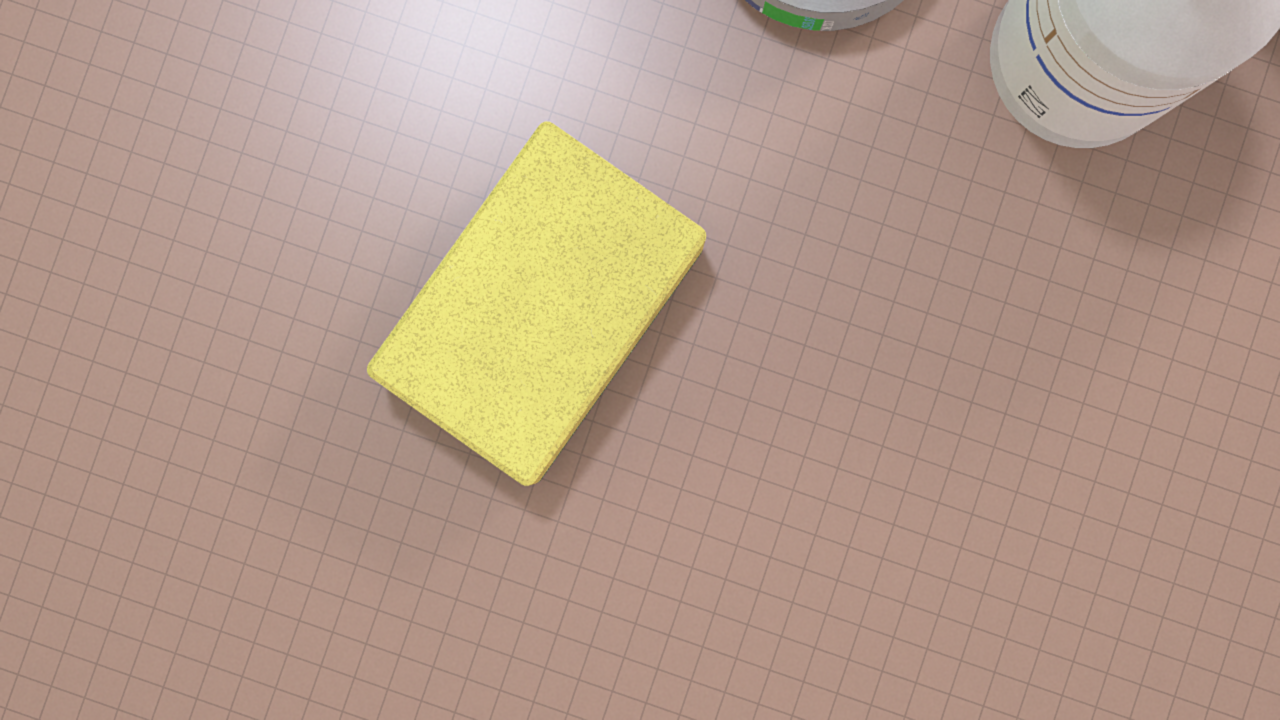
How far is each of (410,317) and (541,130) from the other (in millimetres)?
77

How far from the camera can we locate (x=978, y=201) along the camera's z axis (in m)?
0.636

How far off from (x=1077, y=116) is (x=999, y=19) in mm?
60

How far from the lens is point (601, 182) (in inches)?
23.50

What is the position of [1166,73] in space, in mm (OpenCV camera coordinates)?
(154, -84, 517)

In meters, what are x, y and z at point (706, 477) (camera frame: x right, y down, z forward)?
(0.024, 0.042, 0.631)

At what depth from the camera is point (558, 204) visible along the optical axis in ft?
1.957

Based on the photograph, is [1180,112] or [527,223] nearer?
[527,223]

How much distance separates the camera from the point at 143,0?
64.1 centimetres

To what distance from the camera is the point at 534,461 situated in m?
0.592

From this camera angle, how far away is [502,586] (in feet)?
2.064

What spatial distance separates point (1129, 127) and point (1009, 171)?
51 millimetres

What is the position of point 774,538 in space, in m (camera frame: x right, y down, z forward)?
(0.048, 0.063, 0.630)

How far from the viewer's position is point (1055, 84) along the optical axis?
0.577 metres

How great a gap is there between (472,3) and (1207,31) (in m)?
0.263

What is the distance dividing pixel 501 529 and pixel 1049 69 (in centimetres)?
24.5

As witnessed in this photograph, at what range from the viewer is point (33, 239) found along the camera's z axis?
0.636 metres

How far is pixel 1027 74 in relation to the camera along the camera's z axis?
23.42 inches

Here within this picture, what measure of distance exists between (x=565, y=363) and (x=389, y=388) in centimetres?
6.0

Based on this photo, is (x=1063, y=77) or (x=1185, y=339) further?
(x=1185, y=339)
